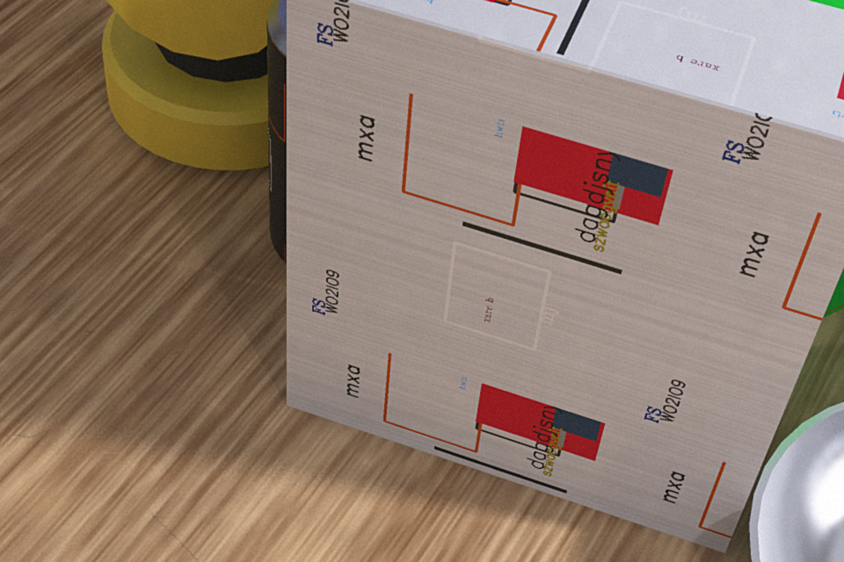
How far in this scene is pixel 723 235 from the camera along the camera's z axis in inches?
17.34

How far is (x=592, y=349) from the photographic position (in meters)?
0.496

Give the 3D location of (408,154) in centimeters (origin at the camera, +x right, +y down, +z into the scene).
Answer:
(-0.4, -3.9, 46.2)

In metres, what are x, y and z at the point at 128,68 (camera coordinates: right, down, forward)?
(-0.129, -0.093, 0.656)

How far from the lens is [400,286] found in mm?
508

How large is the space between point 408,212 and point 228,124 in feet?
0.608

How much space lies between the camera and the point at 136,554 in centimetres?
53.5

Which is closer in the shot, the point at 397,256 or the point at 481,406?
the point at 397,256

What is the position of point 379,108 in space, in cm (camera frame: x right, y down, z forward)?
(-1.3, -5.2, 45.3)

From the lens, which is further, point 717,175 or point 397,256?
point 397,256

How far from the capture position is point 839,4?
501 millimetres

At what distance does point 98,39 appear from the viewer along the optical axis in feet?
2.367

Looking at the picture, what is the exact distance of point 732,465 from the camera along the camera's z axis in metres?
0.514

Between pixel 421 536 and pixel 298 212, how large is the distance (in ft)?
0.438

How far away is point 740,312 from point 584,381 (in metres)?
0.070

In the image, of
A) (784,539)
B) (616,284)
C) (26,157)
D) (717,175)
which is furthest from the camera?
(26,157)

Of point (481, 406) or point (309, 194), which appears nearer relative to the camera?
point (309, 194)

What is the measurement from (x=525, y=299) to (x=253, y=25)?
0.629ft

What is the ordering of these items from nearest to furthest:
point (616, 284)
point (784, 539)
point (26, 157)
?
point (616, 284) → point (784, 539) → point (26, 157)

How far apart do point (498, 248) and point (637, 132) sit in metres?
0.073

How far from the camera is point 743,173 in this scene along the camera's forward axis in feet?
1.382

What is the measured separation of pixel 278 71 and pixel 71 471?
0.551 ft

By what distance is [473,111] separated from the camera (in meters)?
0.440
